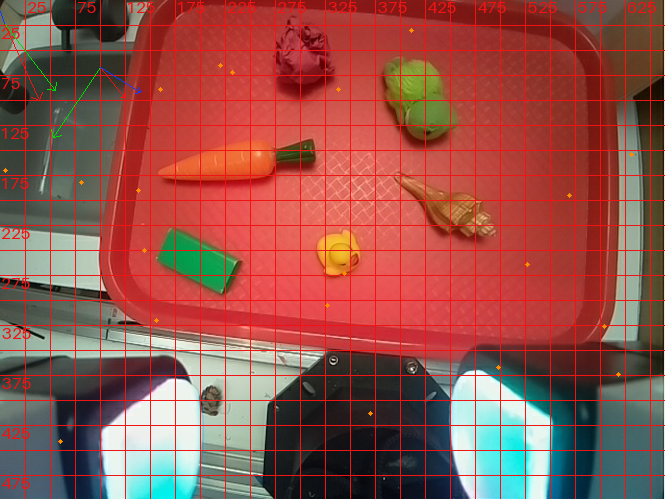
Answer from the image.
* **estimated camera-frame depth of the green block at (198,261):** 27.0 cm
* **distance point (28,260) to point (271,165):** 24.4 cm
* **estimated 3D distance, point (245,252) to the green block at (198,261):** 3.7 cm
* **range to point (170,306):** 27.8 cm
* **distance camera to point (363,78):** 28.8 cm
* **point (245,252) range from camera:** 28.2 cm
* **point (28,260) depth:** 29.6 cm
